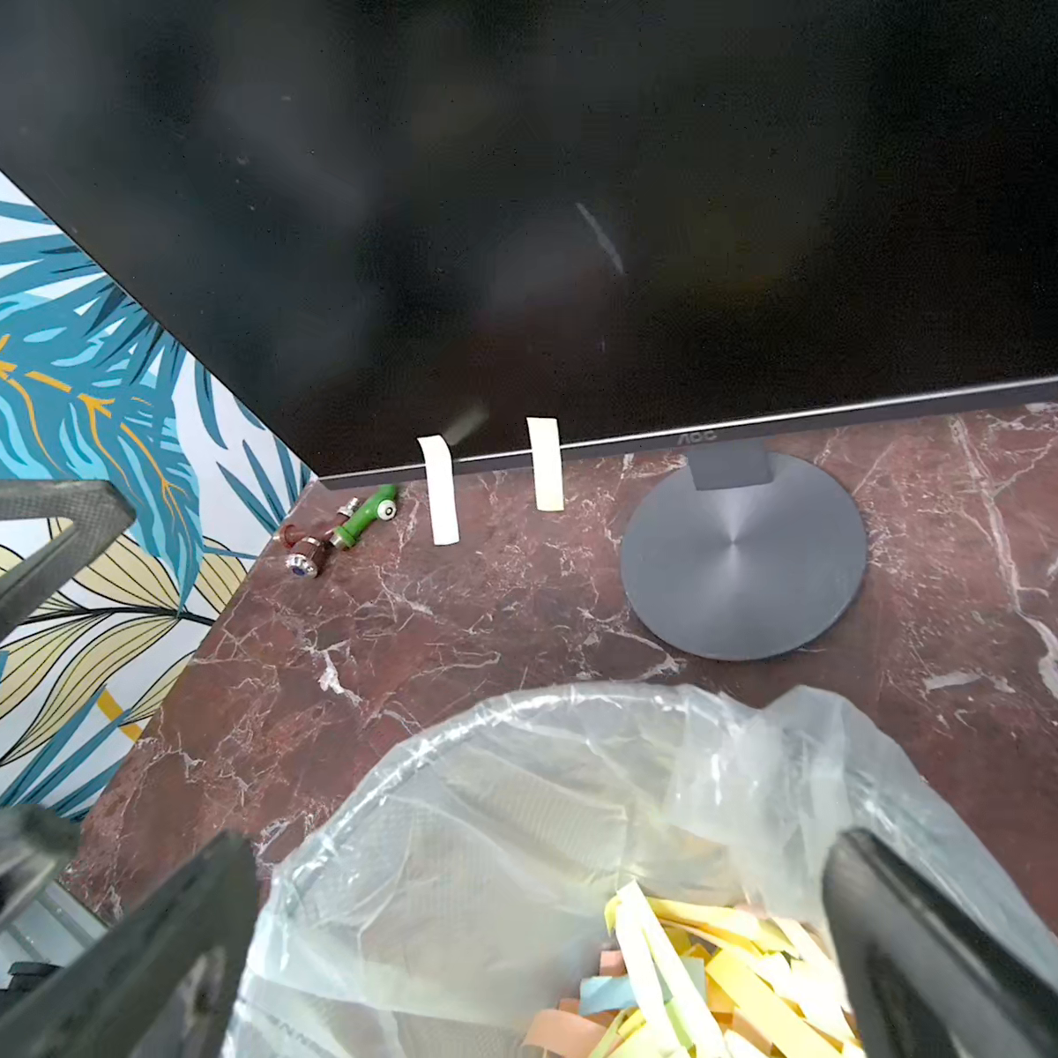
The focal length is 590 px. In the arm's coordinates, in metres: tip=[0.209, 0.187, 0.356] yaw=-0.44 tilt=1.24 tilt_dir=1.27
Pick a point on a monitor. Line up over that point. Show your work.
Monitor: at (661, 222)
Going straight down, the gripper lands at: (759, 1030)
Gap right in the picture ≈ 0.046 m (measured parallel to the ground, though from here the point appears left of the landing spot)
Gap up in the picture ≈ 0.243 m
Picture right, in the arm's axes = (cos(yaw), sin(yaw)) = (cos(-0.44), sin(-0.44)) = (0.905, -0.426)
Picture up, in the arm's axes = (-sin(yaw), cos(yaw)) = (0.426, 0.905)
Move = gap right · picture right + gap up · picture up = 0.046 · (0.905, -0.426) + 0.243 · (0.426, 0.905) = (0.145, 0.200) m
New position = tip + move = (0.209, 0.187) + (0.145, 0.200) = (0.354, 0.387) m
Distance to move = √(0.145² + 0.200²) = 0.247 m
Lined up to begin with (within 0.02 m)? 0.247 ≥ 0.02, so no
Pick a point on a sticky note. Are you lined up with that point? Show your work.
Sticky note: at (438, 460)
Going straight down, the gripper lands at: (759, 1030)
Gap right in the picture ≈ -0.137 m
Gap up in the picture ≈ 0.290 m
Picture right, in the arm's axes = (cos(yaw), sin(yaw)) = (cos(-0.44), sin(-0.44)) = (0.905, -0.426)
Picture up, in the arm's axes = (-sin(yaw), cos(yaw)) = (0.426, 0.905)
Move = gap right · picture right + gap up · picture up = -0.137 · (0.905, -0.426) + 0.290 · (0.426, 0.905) = (0.000, 0.321) m
New position = tip + move = (0.209, 0.187) + (0.000, 0.321) = (0.209, 0.508) m
Distance to move = √(0.000² + 0.321²) = 0.321 m
Lined up (within 0.02 m)? 0.321 ≥ 0.02, so no
